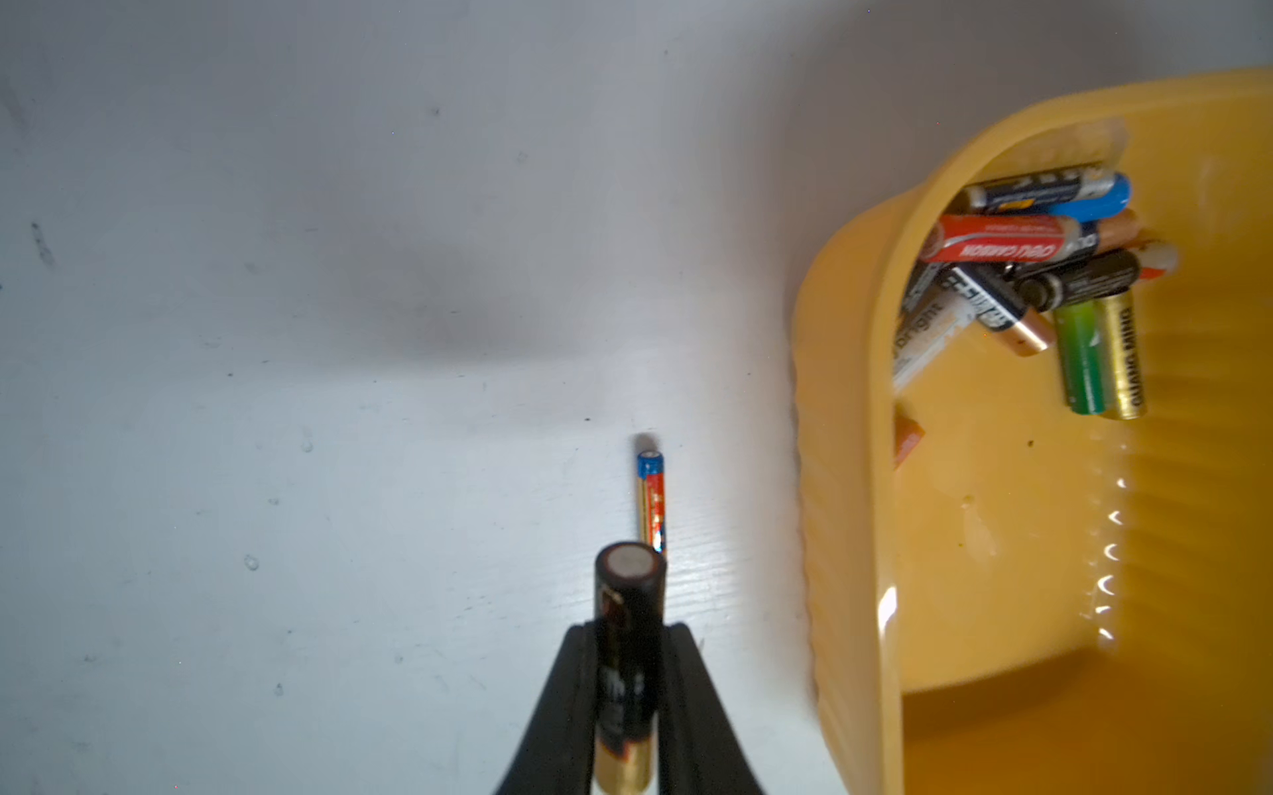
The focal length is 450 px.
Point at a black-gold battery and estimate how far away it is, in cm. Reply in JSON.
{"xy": [630, 564], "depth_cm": 8.4}
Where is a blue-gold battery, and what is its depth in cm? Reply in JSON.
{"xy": [652, 498], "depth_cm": 15.9}
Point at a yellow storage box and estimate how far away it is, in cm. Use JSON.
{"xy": [1041, 578], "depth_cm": 19.0}
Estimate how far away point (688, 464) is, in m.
0.17
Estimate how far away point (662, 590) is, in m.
0.08
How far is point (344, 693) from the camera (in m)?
0.17
